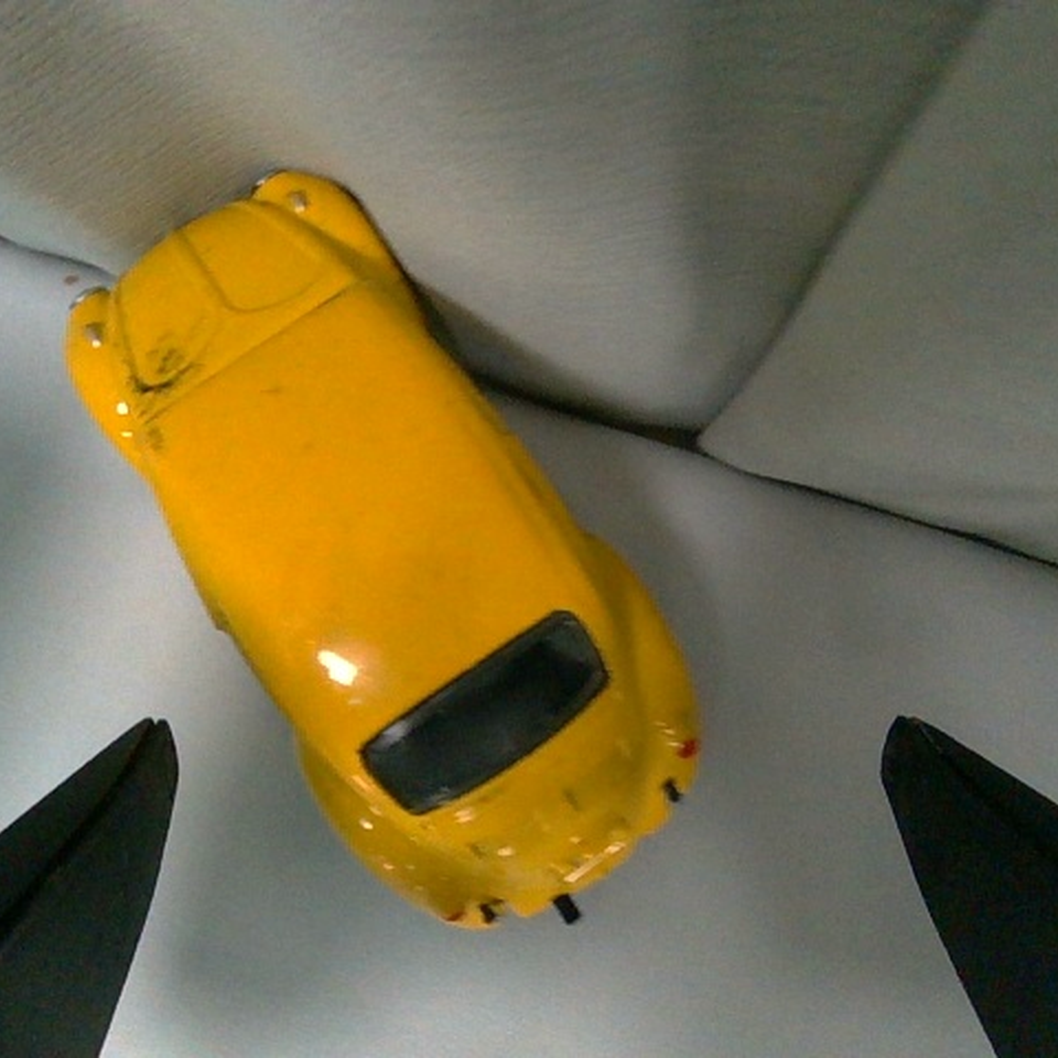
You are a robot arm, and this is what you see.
What's the grasp width for the yellow beetle toy at [395, 596]? 3.8 centimetres
Check the length of the yellow beetle toy at [395, 596]. 9.1 centimetres
